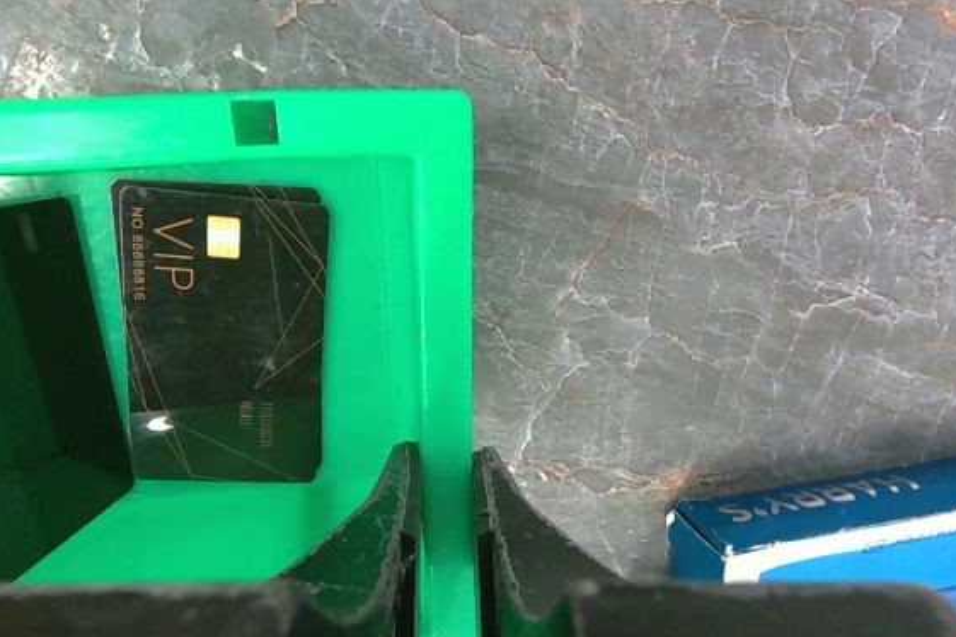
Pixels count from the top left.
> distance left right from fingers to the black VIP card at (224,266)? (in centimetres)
6.1 centimetres to the left
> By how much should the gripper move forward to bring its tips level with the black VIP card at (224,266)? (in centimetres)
6.0 centimetres
